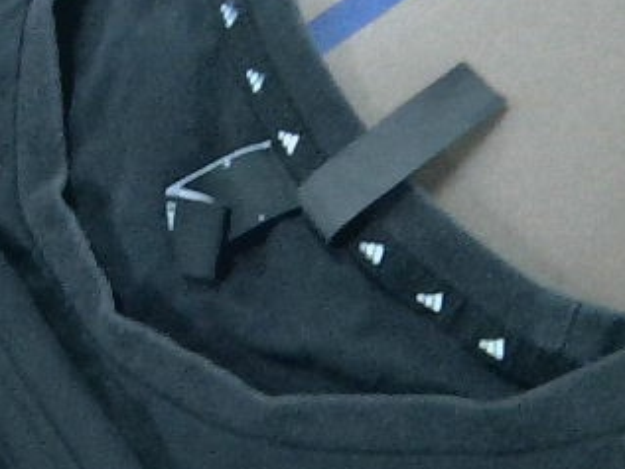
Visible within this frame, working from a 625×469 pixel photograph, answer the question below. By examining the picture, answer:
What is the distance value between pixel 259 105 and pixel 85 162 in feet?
0.17

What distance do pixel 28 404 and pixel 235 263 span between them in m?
0.07

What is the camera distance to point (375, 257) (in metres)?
0.23

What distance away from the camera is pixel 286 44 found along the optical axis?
0.25 m

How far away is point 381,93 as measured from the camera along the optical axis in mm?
246

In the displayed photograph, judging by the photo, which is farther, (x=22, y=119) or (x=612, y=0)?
(x=22, y=119)

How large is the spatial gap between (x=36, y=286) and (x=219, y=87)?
7.8 centimetres

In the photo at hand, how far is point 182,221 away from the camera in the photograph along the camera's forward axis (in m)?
0.25

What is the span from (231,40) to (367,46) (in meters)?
0.04

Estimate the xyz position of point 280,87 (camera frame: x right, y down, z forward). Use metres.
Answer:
(-0.009, -0.039, 0.247)

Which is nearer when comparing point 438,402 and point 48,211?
point 438,402

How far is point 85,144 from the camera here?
0.26m

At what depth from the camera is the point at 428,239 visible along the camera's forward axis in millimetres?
233

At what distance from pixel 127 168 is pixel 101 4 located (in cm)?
4.7

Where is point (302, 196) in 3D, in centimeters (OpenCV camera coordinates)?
(-0.3, -1.0, 23.6)

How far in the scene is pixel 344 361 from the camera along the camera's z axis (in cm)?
23.7

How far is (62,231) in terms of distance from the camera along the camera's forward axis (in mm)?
258

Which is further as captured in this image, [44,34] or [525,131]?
[44,34]

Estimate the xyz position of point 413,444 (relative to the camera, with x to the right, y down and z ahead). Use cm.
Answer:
(2.5, 5.3, 23.0)

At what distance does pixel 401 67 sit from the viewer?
0.24m

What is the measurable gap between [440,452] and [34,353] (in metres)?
0.12
